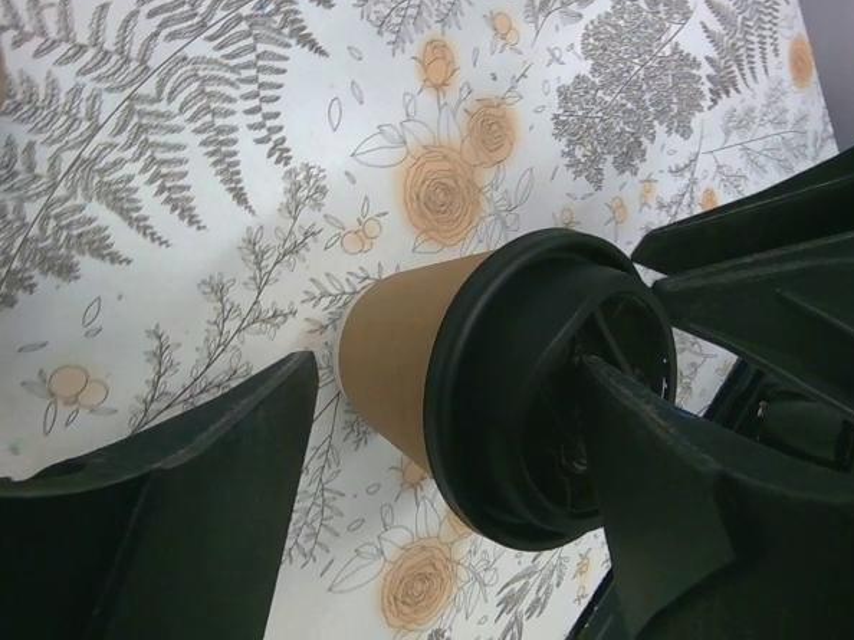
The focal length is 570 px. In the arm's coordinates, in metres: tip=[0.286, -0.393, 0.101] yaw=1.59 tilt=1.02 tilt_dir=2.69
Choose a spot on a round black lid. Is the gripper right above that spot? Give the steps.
Round black lid: pixel (554, 380)
Spot straight below the gripper: (443, 368)
Gap right in the picture: about 0.015 m
Gap up in the picture: about -0.001 m
Picture right, in the arm's axes = (cos(yaw), sin(yaw)) = (cos(1.59), sin(1.59)) = (-0.019, 1.000)
Picture up, in the arm's axes = (-sin(yaw), cos(yaw)) = (-1.000, -0.019)
Move = gap right * picture right + gap up * picture up = 0.015 * (-0.019, 1.000) + (-0.001) * (-1.000, -0.019) = (0.001, 0.015) m
New position = tip + move = (0.286, -0.393) + (0.001, 0.015) = (0.287, -0.378) m
Distance to move = sqrt(0.001^2 + 0.015^2) = 0.015 m
Lined up (within 0.02 m)? 0.015 < 0.02, so yes
